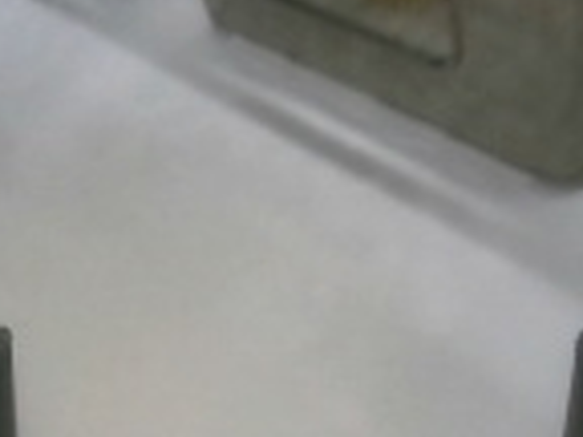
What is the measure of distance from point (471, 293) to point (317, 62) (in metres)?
0.095

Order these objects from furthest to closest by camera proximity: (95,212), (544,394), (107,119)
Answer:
(107,119), (95,212), (544,394)

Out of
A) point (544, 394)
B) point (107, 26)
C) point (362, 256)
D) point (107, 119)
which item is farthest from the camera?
point (107, 26)

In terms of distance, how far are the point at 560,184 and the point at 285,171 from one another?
79mm

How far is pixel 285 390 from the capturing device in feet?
0.752

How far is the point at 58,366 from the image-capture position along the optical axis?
0.821 ft

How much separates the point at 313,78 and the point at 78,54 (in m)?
0.096

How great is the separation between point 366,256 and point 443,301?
2.6cm

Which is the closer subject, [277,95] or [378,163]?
[378,163]

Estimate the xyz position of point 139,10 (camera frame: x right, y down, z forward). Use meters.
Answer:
(-0.058, -0.078, 0.340)

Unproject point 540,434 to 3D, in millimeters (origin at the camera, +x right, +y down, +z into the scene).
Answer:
(58, 51, 207)

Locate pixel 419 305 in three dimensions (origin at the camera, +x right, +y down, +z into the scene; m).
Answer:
(0.033, 0.023, 0.236)

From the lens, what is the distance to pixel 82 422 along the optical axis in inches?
9.33

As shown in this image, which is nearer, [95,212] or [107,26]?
[95,212]

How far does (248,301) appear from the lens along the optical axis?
0.249 meters

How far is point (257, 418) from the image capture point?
22.6cm

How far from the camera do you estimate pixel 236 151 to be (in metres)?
0.284

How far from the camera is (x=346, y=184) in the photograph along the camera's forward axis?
266mm

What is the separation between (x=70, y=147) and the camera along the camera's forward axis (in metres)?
0.305

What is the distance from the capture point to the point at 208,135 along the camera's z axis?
0.292 metres

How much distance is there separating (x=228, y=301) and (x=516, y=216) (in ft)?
0.268

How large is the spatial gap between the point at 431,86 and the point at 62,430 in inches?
5.47

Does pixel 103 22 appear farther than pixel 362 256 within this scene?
Yes
